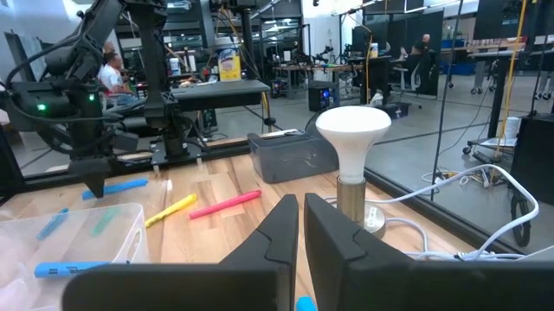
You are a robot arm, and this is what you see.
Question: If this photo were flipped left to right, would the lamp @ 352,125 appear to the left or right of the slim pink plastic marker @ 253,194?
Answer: Left

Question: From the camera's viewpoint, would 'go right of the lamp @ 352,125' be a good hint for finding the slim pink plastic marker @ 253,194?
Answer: No

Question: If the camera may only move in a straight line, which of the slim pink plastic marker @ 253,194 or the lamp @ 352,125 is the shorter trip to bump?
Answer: The lamp

